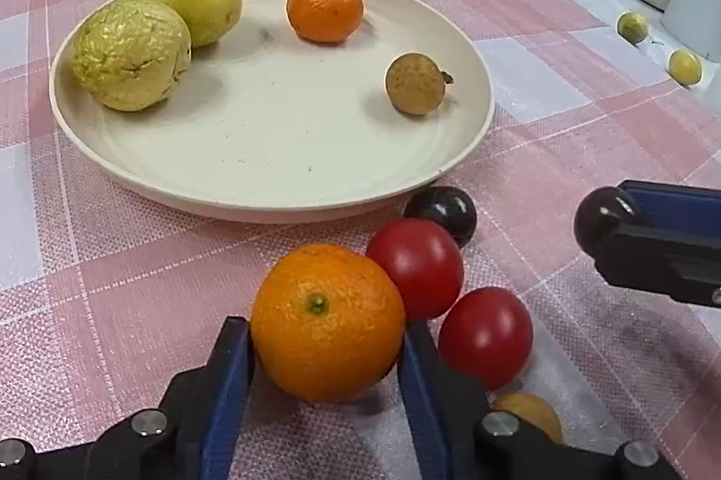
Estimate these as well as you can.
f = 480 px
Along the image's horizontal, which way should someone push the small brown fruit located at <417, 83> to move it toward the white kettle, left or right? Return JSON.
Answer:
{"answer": "right"}
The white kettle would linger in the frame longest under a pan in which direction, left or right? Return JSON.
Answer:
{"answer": "right"}
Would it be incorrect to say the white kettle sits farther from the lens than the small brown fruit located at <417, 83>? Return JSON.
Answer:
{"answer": "no"}
